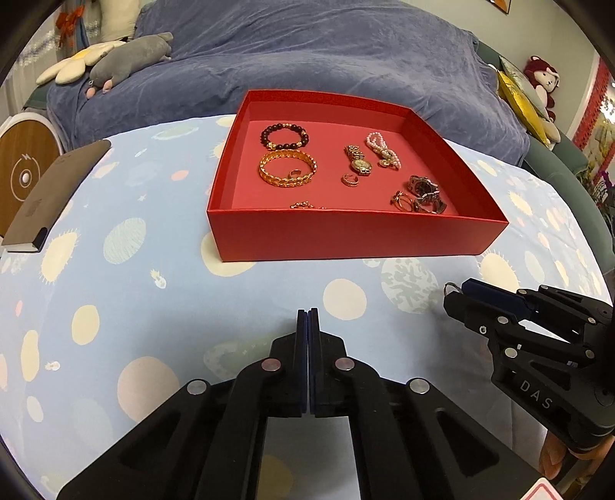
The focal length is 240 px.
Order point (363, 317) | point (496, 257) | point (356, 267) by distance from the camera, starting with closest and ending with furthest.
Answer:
point (363, 317) < point (356, 267) < point (496, 257)

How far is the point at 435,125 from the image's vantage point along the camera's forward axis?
0.692m

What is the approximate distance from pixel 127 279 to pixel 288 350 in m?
0.139

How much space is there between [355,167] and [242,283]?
0.547 feet

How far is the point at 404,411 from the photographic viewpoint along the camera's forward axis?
61mm

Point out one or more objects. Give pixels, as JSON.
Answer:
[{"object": "blue-grey throw", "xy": [327, 50]}, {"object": "dark notebook", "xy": [50, 196]}, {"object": "grey plush toy", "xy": [131, 58]}]

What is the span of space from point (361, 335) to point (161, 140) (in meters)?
0.337

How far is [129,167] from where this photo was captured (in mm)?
216

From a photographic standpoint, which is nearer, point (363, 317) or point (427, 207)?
point (363, 317)

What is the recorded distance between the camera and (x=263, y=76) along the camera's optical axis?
565mm

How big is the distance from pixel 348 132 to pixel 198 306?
0.935 ft

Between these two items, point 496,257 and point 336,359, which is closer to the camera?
point 336,359

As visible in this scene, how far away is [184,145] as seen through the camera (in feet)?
0.809

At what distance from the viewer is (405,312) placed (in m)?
0.153

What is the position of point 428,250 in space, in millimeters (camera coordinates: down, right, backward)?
(-7, 96, -174)

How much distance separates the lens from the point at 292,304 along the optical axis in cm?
14.9

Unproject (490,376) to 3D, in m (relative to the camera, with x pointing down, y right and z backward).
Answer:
(0.090, 0.139, -0.126)

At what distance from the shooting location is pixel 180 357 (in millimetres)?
119
